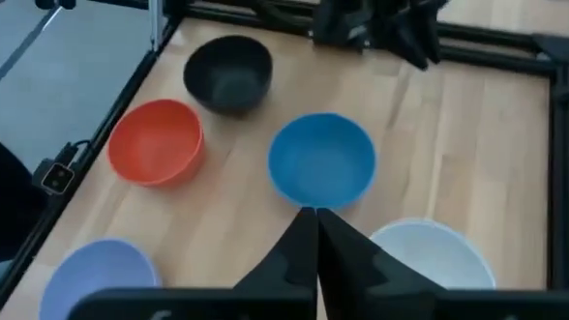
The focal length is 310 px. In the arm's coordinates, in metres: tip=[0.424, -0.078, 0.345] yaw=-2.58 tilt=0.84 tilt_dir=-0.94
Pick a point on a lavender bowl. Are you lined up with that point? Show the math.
Lavender bowl: pixel (108, 264)
Going straight down, the gripper lands at: (304, 305)
Error right in the image ≈ -0.268 m
Error up in the image ≈ 0.048 m
Image right, in the arm's axes = (cos(yaw), sin(yaw)) = (cos(-2.58), sin(-2.58)) = (-0.846, -0.533)
Image up, in the arm's axes = (-sin(yaw), cos(yaw)) = (0.533, -0.846)
Move = error right · image right + error up · image up = -0.268 · (-0.846, -0.533) + 0.048 · (0.533, -0.846) = (0.252, 0.102) m
Goal = tip + move = (0.424, -0.078) + (0.252, 0.102) = (0.676, 0.024) m
Length of the move = √(0.252² + 0.102²) = 0.272 m
Lined up (within 0.02 m)? 0.272 ≥ 0.02, so no
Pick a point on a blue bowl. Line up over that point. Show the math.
Blue bowl: pixel (321, 153)
Going straight down, the gripper lands at: (304, 305)
Error right in the image ≈ 0.034 m
Error up in the image ≈ 0.219 m
Image right, in the arm's axes = (cos(yaw), sin(yaw)) = (cos(-2.58), sin(-2.58)) = (-0.846, -0.533)
Image up, in the arm's axes = (-sin(yaw), cos(yaw)) = (0.533, -0.846)
Move = error right · image right + error up · image up = 0.034 · (-0.846, -0.533) + 0.219 · (0.533, -0.846) = (0.088, -0.203) m
Goal = tip + move = (0.424, -0.078) + (0.088, -0.203) = (0.512, -0.281) m
Length of the move = √(0.088² + (-0.203)²) = 0.221 m
Lined up to begin with (within 0.02 m)? 0.221 ≥ 0.02, so no
